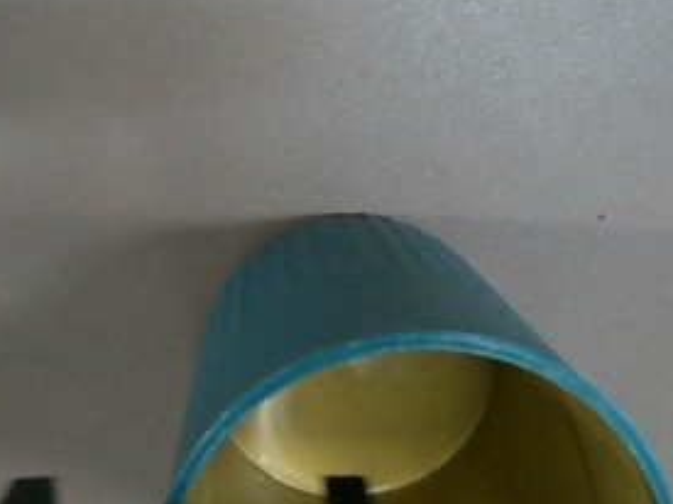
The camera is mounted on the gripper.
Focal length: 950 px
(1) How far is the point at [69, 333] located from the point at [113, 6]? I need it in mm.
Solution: 81 mm
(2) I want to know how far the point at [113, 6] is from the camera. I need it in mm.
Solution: 215 mm
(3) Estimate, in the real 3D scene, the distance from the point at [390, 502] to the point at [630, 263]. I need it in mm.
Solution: 84 mm
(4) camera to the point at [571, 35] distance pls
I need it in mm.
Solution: 225 mm
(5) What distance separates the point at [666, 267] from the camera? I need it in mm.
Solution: 241 mm
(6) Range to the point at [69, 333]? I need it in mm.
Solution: 233 mm
